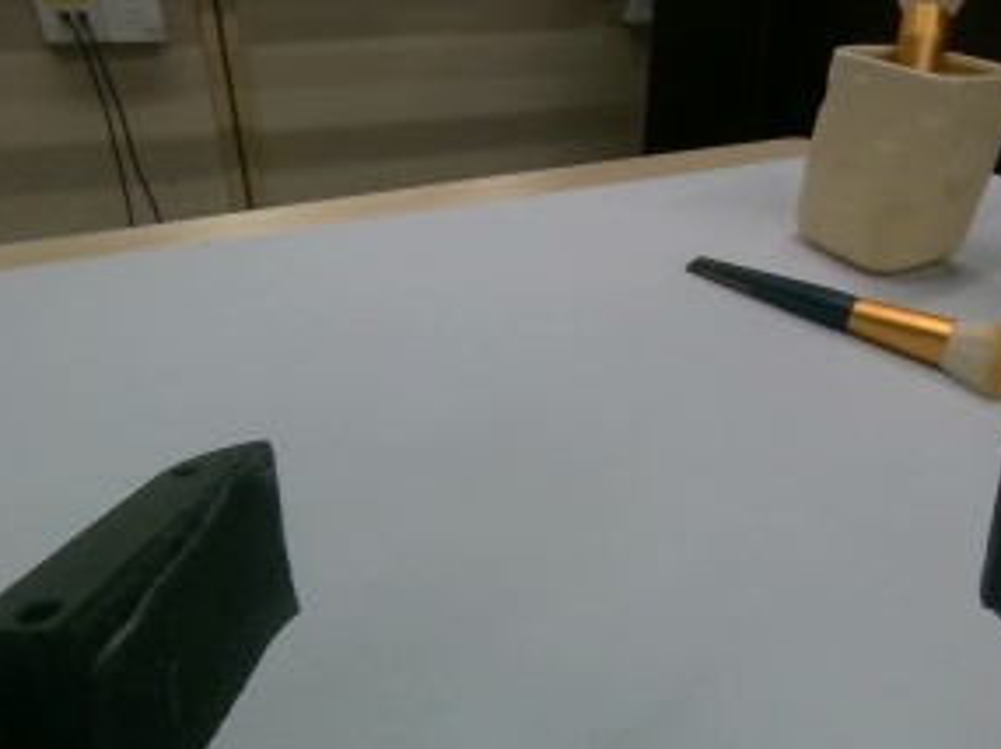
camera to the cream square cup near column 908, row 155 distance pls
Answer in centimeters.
39.0
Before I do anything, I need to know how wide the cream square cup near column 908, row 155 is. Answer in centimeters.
9.6
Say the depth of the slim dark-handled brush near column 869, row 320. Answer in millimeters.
359
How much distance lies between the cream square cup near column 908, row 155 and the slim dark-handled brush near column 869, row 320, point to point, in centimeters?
10.0
